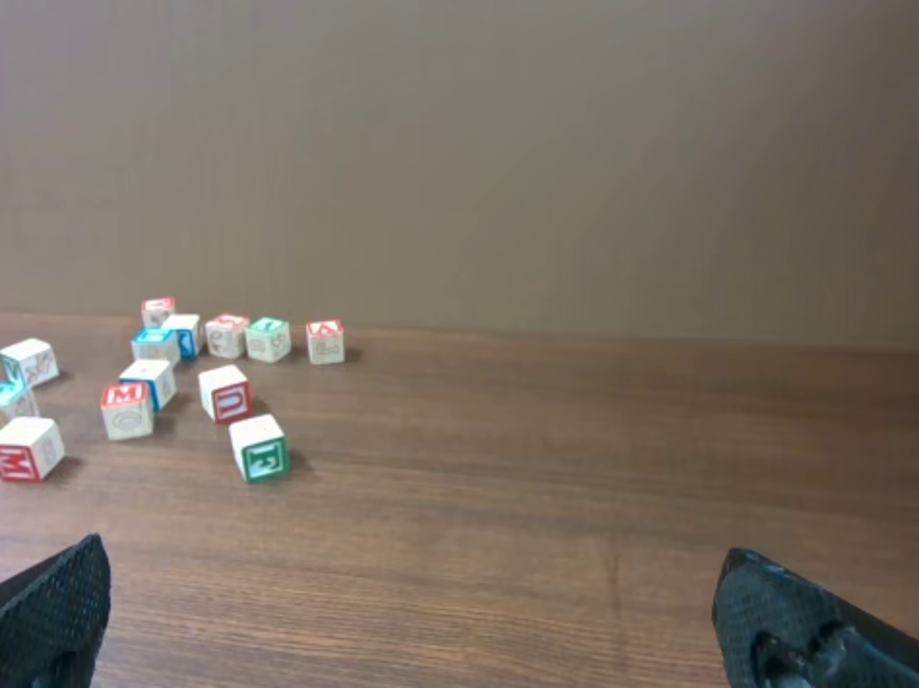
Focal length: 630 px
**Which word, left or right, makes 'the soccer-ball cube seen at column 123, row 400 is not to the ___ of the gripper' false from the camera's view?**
left

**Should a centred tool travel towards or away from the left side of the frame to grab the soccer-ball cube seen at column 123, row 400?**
towards

